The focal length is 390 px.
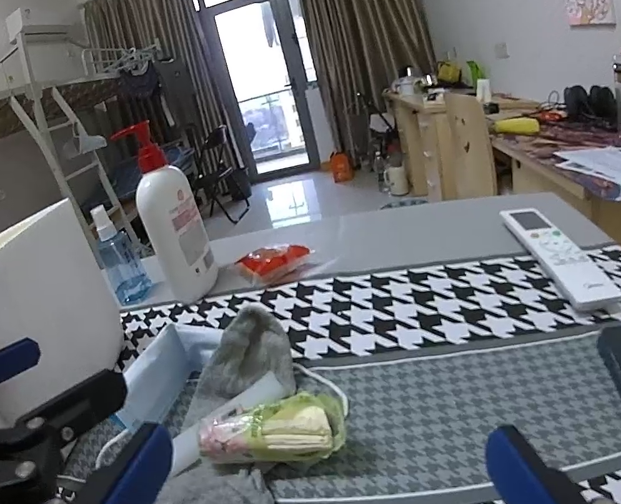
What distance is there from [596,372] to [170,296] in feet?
1.39

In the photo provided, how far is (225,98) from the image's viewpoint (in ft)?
12.04

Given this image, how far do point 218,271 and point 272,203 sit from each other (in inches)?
112.69

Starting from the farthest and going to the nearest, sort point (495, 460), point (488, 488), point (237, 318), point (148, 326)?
point (148, 326) → point (237, 318) → point (488, 488) → point (495, 460)

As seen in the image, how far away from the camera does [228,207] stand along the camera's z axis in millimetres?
3457

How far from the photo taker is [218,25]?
341.3 centimetres

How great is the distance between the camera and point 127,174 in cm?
322.5

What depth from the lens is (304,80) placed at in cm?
360.5

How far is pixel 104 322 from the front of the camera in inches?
12.45

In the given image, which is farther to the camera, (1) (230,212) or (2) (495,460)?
(1) (230,212)

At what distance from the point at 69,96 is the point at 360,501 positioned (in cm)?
311.9

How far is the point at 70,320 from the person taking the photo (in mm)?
274

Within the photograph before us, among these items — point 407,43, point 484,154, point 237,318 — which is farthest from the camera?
point 407,43

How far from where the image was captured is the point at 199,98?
353.8 cm

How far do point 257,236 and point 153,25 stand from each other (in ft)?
12.77

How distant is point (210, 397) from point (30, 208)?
10.495ft

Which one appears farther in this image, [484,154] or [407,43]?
[407,43]

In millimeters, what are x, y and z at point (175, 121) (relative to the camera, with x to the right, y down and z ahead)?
(-1243, -1253, 3288)

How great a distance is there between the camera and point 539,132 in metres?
0.84

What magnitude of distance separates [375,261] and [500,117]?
3.121 ft

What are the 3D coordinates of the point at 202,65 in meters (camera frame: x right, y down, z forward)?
(-1.064, -1.892, 3.394)

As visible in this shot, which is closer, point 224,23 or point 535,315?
point 535,315

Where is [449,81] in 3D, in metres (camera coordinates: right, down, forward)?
(1.001, -1.316, 2.541)
